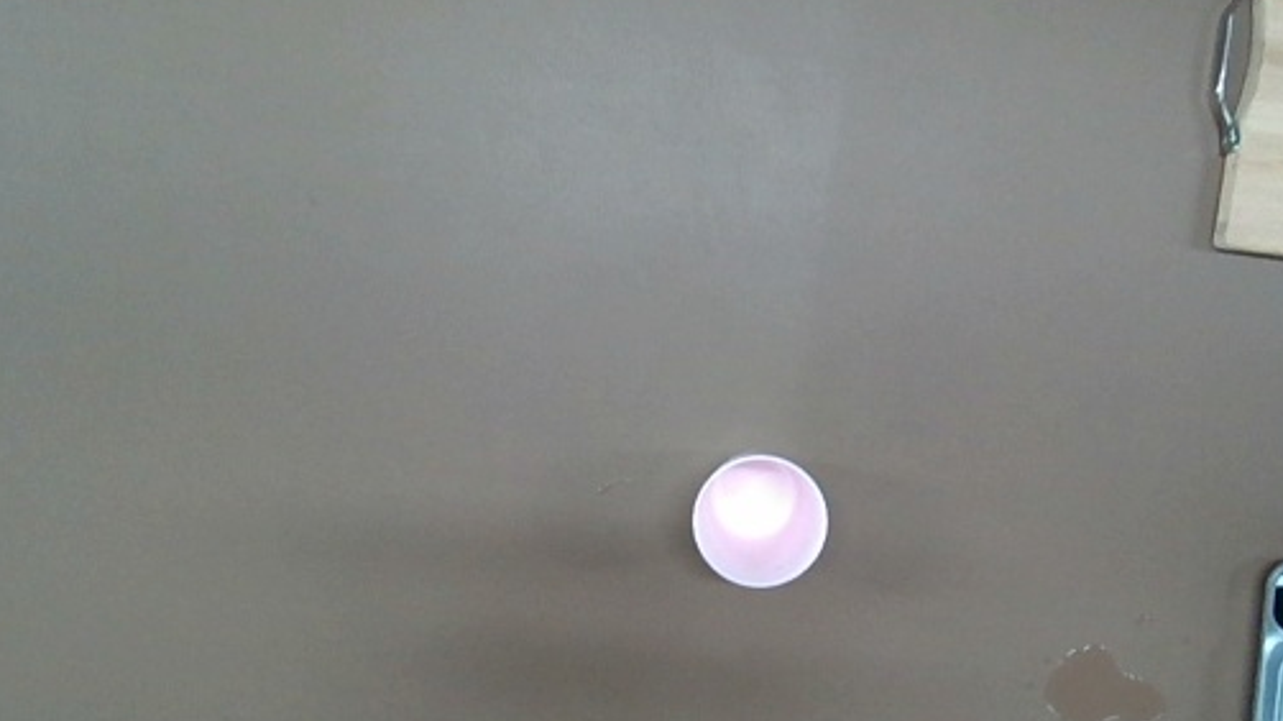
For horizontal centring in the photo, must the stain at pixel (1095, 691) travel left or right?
left
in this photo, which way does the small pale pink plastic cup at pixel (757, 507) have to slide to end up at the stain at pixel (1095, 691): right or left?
right
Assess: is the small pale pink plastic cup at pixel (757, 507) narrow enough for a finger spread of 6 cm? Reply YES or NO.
NO
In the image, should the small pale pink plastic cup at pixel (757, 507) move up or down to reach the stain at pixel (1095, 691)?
down
